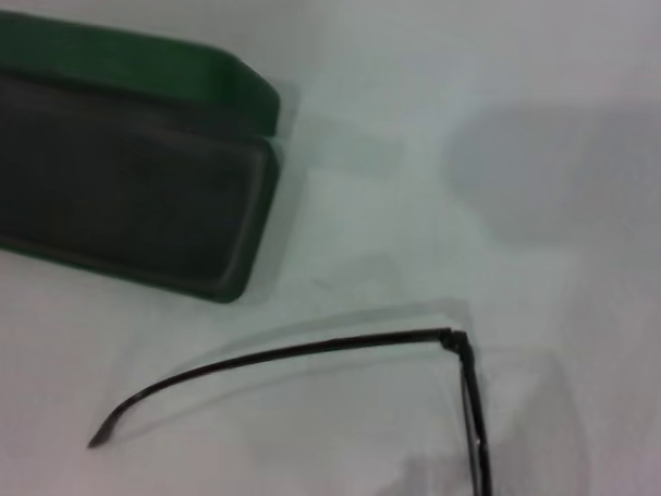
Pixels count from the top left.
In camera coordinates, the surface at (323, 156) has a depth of 11.2 in.
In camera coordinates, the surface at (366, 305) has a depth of 10.4 in.
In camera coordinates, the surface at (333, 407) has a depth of 10.0 in.
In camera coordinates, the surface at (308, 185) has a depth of 11.1 in.
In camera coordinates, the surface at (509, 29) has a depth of 11.1 in.
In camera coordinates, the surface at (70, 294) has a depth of 11.2 in.
